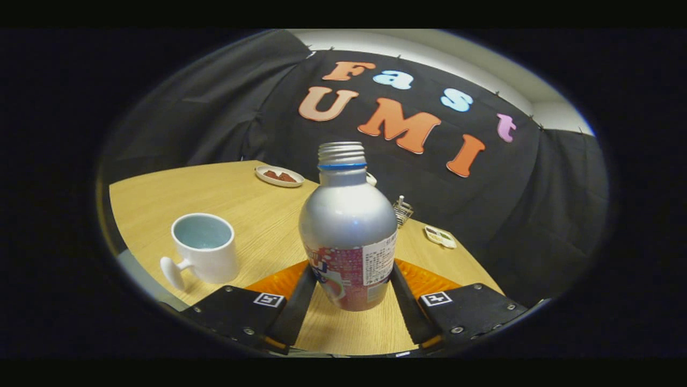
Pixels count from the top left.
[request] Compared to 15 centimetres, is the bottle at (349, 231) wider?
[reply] no
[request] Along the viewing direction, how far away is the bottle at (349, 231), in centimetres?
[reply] 9.5 centimetres
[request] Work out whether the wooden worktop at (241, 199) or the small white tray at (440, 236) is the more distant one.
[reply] the small white tray
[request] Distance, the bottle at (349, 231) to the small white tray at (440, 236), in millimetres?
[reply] 779 millimetres
